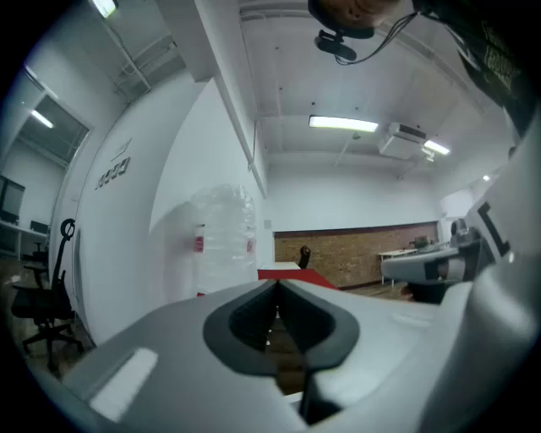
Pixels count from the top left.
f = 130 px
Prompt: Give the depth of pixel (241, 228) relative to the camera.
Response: 46 cm

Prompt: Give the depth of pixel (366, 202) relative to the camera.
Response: 265 cm

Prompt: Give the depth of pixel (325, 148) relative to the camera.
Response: 258 cm

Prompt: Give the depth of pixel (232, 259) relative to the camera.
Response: 42 cm

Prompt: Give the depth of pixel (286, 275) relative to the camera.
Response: 135 cm

